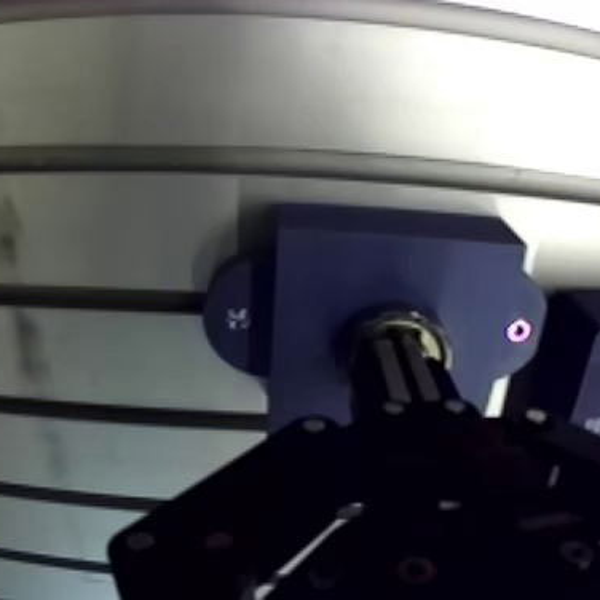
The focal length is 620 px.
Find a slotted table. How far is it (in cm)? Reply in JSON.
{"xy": [93, 98], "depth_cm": 17.4}
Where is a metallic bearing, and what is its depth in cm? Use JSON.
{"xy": [407, 327], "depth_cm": 17.7}
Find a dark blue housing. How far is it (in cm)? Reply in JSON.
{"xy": [308, 288], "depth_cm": 17.8}
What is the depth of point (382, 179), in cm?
19.2
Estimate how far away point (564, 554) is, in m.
0.080
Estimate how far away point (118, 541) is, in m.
0.095
